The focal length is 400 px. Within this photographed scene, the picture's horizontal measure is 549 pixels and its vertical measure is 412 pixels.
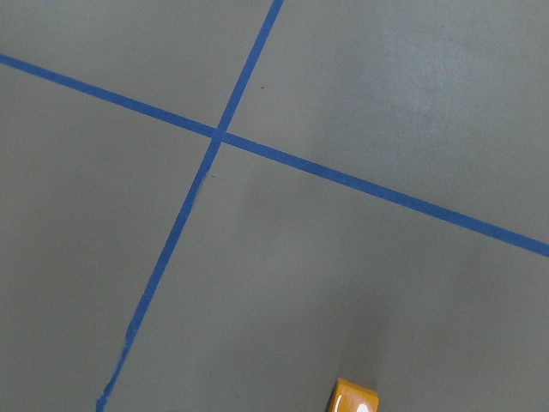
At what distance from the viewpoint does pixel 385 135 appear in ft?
1.157

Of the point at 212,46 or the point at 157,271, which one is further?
the point at 212,46

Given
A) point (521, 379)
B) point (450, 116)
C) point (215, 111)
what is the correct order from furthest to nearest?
point (215, 111) > point (450, 116) > point (521, 379)

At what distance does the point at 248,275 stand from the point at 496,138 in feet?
0.799

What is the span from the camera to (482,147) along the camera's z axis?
1.116ft

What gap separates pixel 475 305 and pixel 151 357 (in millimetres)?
274

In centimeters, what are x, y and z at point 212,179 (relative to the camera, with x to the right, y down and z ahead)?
(-5.8, -2.3, 36.6)

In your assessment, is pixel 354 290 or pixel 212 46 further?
pixel 212 46

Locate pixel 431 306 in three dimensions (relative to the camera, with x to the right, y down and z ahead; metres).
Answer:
(0.126, 0.083, 0.323)

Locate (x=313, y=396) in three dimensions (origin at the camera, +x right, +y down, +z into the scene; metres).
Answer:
(0.031, 0.155, 0.322)

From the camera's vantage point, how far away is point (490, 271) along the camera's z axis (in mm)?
322

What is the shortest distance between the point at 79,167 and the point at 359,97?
0.904ft

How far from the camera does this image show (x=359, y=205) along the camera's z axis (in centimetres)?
34.4

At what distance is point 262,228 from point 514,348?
0.729ft

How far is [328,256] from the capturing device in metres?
0.340

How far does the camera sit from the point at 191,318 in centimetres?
34.6

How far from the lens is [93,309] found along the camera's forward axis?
35.8 cm

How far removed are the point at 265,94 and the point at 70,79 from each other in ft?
0.667

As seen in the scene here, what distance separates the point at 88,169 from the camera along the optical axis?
1.258 feet

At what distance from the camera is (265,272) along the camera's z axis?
1.130ft

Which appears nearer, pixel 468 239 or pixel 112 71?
pixel 468 239

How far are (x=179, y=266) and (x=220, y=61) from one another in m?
0.200

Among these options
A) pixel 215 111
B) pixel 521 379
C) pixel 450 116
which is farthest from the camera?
pixel 215 111
